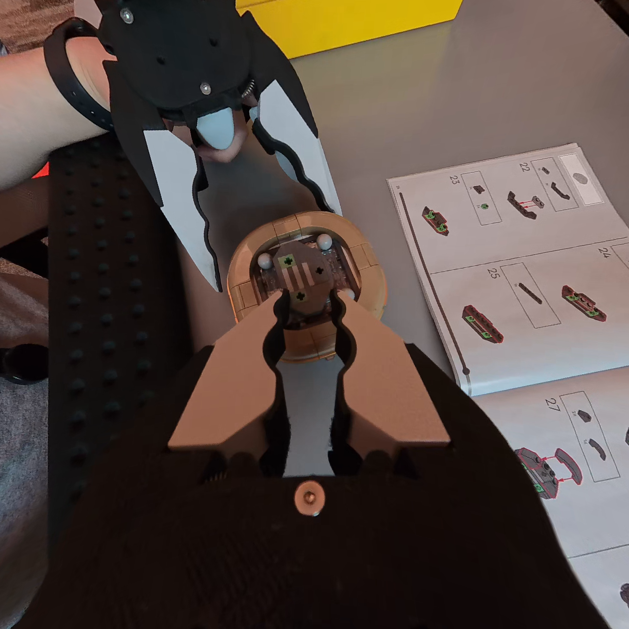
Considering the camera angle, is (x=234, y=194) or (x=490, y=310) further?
(x=234, y=194)

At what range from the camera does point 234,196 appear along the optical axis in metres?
0.24

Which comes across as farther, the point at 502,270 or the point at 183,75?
the point at 502,270

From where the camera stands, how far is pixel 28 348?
0.20 metres

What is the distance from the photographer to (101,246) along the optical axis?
0.21 meters

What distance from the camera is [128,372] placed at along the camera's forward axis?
0.18 meters

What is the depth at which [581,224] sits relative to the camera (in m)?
0.22

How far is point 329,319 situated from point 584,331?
186 mm

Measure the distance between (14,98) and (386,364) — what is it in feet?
1.11

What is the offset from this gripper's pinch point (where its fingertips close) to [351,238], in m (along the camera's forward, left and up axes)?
(0.014, -0.025, 0.035)

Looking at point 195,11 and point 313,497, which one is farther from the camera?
point 195,11

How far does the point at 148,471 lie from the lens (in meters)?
0.06

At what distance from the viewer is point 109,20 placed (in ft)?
0.43

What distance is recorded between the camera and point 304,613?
38mm

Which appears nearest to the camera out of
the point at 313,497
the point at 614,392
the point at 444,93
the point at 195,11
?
the point at 313,497

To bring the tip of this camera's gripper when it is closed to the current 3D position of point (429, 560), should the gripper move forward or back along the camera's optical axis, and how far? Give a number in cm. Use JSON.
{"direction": "back", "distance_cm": 11.1}

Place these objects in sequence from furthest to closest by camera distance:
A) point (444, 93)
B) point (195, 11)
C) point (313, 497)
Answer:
point (444, 93) > point (195, 11) > point (313, 497)

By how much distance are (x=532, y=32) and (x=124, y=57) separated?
0.40 m

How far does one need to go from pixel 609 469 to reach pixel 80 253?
40.7cm

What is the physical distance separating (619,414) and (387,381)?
0.702 ft

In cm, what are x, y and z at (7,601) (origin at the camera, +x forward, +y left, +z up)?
(19.8, 23.1, -21.5)

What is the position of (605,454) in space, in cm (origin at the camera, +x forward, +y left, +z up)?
(17.3, -19.1, -9.2)

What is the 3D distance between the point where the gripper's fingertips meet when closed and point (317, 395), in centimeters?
8.3

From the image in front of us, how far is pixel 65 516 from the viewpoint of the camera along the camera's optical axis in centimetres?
15.9

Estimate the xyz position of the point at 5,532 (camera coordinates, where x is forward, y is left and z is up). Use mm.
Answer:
(183, 214, -151)

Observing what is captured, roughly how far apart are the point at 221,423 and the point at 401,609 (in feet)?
0.16

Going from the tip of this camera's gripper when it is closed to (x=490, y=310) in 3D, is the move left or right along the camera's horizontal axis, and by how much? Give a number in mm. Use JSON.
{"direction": "right", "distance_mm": 134}
